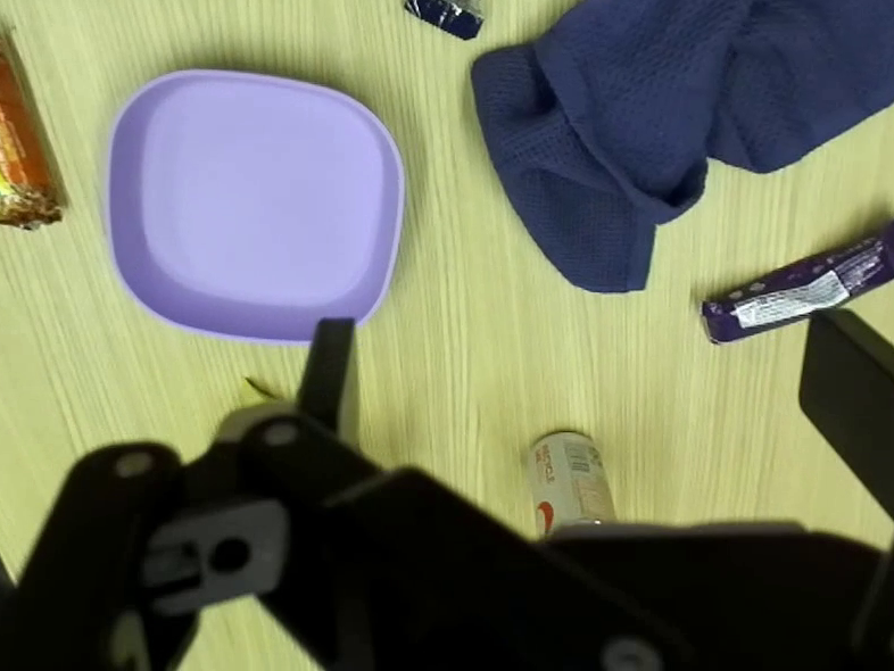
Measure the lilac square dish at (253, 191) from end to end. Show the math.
Physical span ≈ 18.7 cm
Edges: (107, 191), (400, 223)
Span in pixels = √((400 − 107)² + (223 − 191)²) = 295 px
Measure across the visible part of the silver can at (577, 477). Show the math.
Physical span ≈ 5.4 cm
Edges: (531, 487), (604, 472)
Span in pixels = √((604 − 531)² + (487 − 472)²) = 75 px
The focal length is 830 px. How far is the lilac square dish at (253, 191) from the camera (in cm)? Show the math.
Depth = focal length × physical span / span in pixels = 830 × 18.7 / 295 = 52.6 cm
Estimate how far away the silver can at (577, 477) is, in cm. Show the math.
Depth = focal length × physical span / span in pixels = 830 × 5.4 / 75 = 59.8 cm
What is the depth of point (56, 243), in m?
0.562
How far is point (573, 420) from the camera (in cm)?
63.6
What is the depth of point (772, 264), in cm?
57.7
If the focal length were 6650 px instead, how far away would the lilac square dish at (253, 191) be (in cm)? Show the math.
Depth = focal length × physical span / span in pixels = 6650 × 18.7 / 295 = 421.5 cm
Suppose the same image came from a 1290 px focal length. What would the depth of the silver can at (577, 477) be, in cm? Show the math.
Depth = focal length × physical span / span in pixels = 1290 × 5.4 / 75 = 92.9 cm
